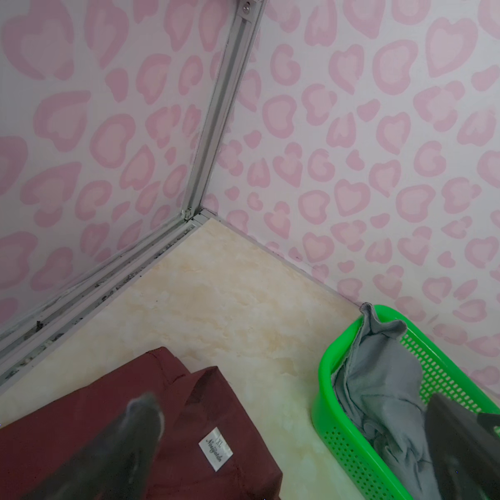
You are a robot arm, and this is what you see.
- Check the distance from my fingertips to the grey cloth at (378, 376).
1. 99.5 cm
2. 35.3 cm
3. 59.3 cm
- 2.
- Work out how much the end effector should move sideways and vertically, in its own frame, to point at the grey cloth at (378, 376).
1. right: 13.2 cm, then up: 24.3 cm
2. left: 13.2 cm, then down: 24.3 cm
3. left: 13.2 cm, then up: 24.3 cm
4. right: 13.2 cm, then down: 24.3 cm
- 4.
